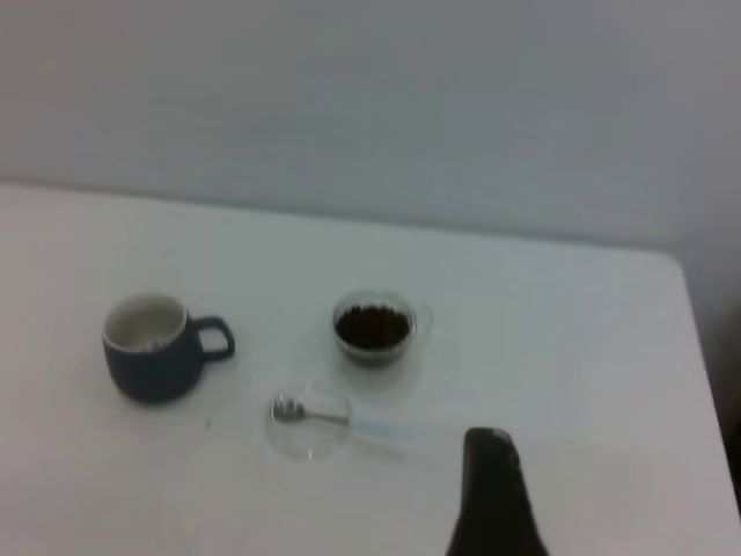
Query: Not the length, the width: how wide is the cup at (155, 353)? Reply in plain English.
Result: Width-wise, the cup at (155, 353) comes in at 0.099 metres.
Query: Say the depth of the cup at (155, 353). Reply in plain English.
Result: The distance between the lens and the cup at (155, 353) is 0.656 metres.
